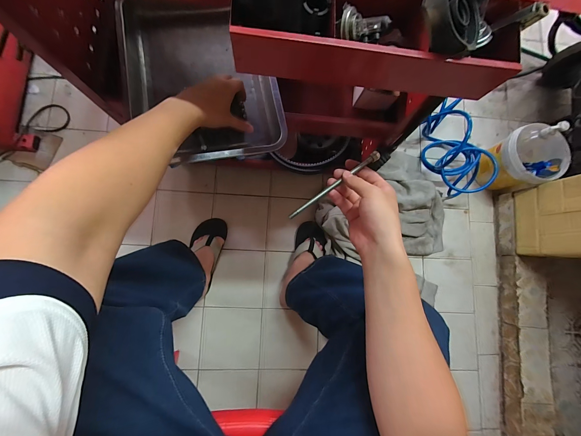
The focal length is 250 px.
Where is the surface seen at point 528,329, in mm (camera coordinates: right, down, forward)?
(807, 378, 850)

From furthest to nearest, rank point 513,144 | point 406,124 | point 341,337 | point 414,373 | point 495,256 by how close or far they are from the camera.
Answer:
point 495,256
point 513,144
point 406,124
point 341,337
point 414,373

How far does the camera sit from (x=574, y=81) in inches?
34.52

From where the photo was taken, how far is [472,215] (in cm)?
96.2

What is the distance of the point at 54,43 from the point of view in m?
0.40

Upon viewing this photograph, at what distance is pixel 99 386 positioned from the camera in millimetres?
313

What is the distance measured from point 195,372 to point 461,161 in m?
1.19

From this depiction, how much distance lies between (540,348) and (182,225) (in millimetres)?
1290

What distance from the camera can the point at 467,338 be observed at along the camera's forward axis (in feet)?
2.98

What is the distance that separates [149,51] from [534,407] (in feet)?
4.83

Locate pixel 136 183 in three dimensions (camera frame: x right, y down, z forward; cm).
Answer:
(-17.2, -3.8, 28.0)

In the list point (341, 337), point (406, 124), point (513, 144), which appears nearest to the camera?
point (341, 337)

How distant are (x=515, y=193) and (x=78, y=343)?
47.00 inches

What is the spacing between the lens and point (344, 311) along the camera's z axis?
48.4 centimetres

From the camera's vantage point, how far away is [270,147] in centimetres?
47.5

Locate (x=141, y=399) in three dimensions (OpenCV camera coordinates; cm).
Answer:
(-20.8, 25.3, 34.9)

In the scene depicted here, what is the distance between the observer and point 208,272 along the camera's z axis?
79.5cm

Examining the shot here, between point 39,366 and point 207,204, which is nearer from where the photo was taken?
point 39,366

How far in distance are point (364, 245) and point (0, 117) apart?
1.14 m

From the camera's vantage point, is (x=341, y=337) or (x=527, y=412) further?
(x=527, y=412)

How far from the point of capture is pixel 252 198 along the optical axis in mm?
924

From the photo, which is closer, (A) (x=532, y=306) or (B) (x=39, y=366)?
(B) (x=39, y=366)

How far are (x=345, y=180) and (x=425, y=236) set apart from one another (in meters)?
0.69
